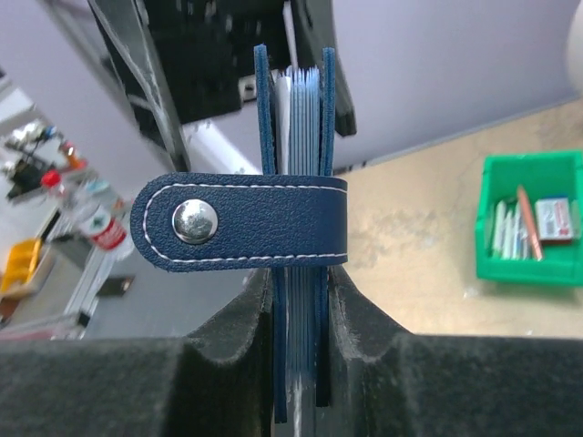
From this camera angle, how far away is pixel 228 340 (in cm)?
7.5

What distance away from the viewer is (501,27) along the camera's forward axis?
0.661 metres

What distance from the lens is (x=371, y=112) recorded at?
2.544ft

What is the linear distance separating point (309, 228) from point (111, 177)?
3.549 ft

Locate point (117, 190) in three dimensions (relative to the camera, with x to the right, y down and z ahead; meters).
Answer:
(-0.472, -0.075, 1.089)

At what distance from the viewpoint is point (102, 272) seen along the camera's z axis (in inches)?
34.63

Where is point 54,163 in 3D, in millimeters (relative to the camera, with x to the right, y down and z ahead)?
(-899, -209, 1527)

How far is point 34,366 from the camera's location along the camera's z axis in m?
0.034

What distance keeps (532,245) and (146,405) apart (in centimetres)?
57.3

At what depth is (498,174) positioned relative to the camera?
558mm

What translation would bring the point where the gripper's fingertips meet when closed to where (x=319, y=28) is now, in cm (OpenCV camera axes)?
(0.9, -10.5, 3.3)

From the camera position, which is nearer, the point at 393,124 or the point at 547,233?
the point at 547,233

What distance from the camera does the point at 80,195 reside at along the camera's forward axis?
32.07 inches

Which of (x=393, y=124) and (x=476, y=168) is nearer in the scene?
(x=476, y=168)

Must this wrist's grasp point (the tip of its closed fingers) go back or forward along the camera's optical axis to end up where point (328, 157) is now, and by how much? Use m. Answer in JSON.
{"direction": "back", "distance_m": 0.041}

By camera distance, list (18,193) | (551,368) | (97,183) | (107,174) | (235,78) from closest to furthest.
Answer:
(551,368) → (235,78) → (107,174) → (97,183) → (18,193)

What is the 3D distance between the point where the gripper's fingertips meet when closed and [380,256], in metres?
0.489

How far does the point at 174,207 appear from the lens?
0.082 meters

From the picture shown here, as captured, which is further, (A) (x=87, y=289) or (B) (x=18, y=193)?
(B) (x=18, y=193)

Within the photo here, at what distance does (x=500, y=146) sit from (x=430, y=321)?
0.363m

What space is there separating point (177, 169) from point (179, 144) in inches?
0.43

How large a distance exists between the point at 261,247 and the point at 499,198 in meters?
0.588

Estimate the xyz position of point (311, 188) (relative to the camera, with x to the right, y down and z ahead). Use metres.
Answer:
(0.005, -0.007, 0.095)

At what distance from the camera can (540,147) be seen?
2.081 ft

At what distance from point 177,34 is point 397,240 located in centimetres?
49.0

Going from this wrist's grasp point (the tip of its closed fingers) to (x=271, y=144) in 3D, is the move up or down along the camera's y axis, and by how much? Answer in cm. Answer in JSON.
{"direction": "up", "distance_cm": 3.8}

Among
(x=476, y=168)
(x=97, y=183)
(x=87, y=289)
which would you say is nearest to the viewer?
(x=476, y=168)
